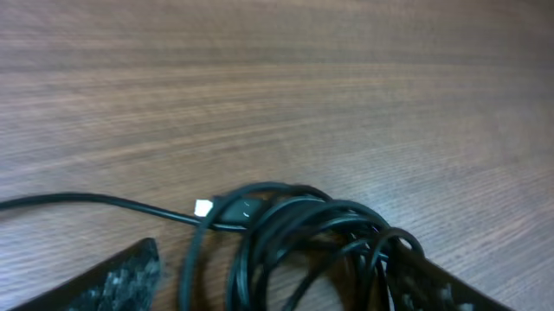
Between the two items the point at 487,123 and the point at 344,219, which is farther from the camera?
the point at 487,123

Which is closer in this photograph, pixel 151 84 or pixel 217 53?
pixel 151 84

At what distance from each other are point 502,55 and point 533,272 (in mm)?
240

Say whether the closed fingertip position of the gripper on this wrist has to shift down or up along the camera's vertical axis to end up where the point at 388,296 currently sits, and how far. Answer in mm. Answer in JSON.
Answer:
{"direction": "down", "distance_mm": 34}

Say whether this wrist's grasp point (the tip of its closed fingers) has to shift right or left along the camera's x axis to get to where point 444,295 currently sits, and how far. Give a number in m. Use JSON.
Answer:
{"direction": "right", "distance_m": 0.040}

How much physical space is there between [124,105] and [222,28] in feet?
0.26

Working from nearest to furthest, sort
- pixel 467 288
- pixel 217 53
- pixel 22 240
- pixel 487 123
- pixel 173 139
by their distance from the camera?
pixel 467 288
pixel 22 240
pixel 173 139
pixel 217 53
pixel 487 123

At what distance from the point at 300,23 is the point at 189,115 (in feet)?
0.38

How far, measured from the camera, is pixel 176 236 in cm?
12.0

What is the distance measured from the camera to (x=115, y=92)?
0.444 ft

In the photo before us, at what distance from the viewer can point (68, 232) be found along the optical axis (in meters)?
0.11

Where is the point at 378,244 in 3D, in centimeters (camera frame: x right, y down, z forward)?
(4.1, 3.5, 11.3)

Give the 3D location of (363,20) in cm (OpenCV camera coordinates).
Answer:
(7.3, -11.6, 23.7)

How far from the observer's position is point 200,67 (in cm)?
15.8

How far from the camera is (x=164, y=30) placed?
0.524 ft

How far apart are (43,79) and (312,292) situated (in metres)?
0.16

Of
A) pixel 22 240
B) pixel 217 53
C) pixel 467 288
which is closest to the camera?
pixel 467 288

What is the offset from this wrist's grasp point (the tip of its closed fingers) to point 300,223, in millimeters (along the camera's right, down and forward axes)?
(11, -6, 21)

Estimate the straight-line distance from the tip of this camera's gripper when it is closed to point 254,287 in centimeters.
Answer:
2.2

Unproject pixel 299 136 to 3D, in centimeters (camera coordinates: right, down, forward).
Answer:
(1.3, -1.2, 16.5)

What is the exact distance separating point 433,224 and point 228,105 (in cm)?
14.6

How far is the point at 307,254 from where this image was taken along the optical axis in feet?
0.45

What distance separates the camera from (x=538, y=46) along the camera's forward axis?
0.36m

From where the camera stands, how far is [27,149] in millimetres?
113

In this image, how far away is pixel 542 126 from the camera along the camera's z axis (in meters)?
0.28

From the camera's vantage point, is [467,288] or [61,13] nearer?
[467,288]

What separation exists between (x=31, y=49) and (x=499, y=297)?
0.954 ft
